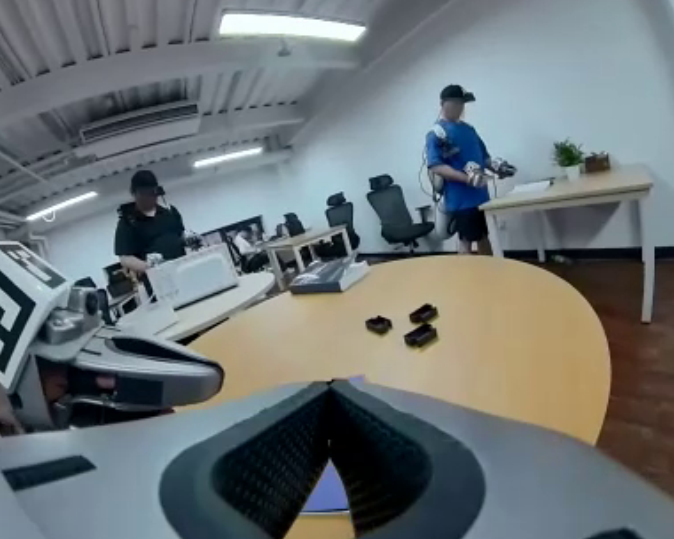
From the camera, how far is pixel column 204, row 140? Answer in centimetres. 414.6
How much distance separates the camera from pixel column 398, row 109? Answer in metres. 2.806
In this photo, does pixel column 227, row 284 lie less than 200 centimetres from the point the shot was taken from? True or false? true
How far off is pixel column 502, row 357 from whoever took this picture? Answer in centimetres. 34.2
